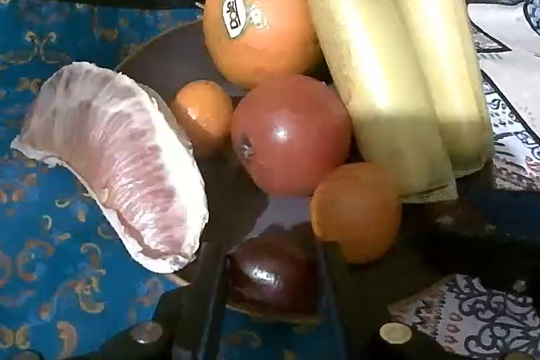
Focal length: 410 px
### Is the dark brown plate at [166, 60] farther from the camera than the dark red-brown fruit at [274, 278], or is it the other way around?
The dark brown plate

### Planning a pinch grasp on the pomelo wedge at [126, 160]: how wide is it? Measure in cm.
Around 4.2 cm

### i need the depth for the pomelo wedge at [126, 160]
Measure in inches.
Around 5.3 in

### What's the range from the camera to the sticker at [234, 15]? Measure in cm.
Around 17.9 cm

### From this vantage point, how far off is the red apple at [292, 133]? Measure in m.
Around 0.152 m

